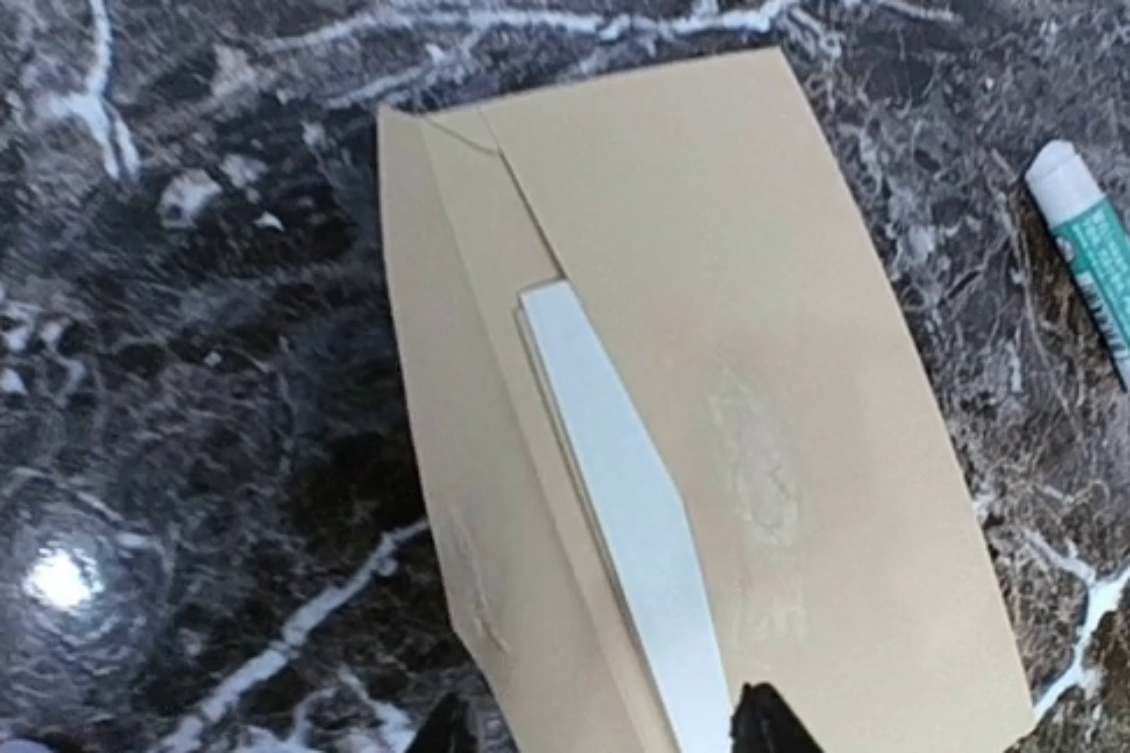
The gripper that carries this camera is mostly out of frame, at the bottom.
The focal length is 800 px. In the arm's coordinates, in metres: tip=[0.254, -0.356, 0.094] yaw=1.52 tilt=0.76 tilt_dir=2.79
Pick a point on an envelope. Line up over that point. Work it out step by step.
Envelope: pixel (675, 191)
Where the gripper would land: (512, 647)
Offset right in the image ≈ 0.041 m
Offset up in the image ≈ 0.112 m
Image right, in the arm's axes = (cos(yaw), sin(yaw)) = (cos(1.52), sin(1.52)) = (0.051, 0.999)
Image up, in the arm's axes = (-sin(yaw), cos(yaw)) = (-0.999, 0.051)
Move = offset right · image right + offset up · image up = 0.041 · (0.051, 0.999) + 0.112 · (-0.999, 0.051) = (-0.110, 0.047) m
New position = tip + move = (0.254, -0.356) + (-0.110, 0.047) = (0.144, -0.309) m
Length of the move = √((-0.110)² + 0.047²) = 0.120 m
Lined up already (within 0.02 m)? 0.120 ≥ 0.02, so no
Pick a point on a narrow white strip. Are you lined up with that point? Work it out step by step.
Narrow white strip: pixel (628, 484)
Where the gripper would land: (512, 647)
Offset right in the image ≈ 0.027 m
Offset up in the image ≈ 0.037 m
Image right, in the arm's axes = (cos(yaw), sin(yaw)) = (cos(1.52), sin(1.52)) = (0.051, 0.999)
Image up, in the arm's axes = (-sin(yaw), cos(yaw)) = (-0.999, 0.051)
Move = offset right · image right + offset up · image up = 0.027 · (0.051, 0.999) + 0.037 · (-0.999, 0.051) = (-0.036, 0.029) m
New position = tip + move = (0.254, -0.356) + (-0.036, 0.029) = (0.218, -0.327) m
Length of the move = √((-0.036)² + 0.029²) = 0.046 m
Lined up (within 0.02 m)? 0.046 ≥ 0.02, so no
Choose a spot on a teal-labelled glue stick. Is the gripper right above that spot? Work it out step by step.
Teal-labelled glue stick: pixel (1089, 233)
Where the gripper would land: (512, 647)
Offset right in the image ≈ 0.181 m
Offset up in the image ≈ 0.108 m
Image right, in the arm's axes = (cos(yaw), sin(yaw)) = (cos(1.52), sin(1.52)) = (0.051, 0.999)
Image up, in the arm's axes = (-sin(yaw), cos(yaw)) = (-0.999, 0.051)
Move = offset right · image right + offset up · image up = 0.181 · (0.051, 0.999) + 0.108 · (-0.999, 0.051) = (-0.099, 0.186) m
New position = tip + move = (0.254, -0.356) + (-0.099, 0.186) = (0.155, -0.170) m
Length of the move = √((-0.099)² + 0.186²) = 0.211 m
Lined up (within 0.02 m)? 0.211 ≥ 0.02, so no
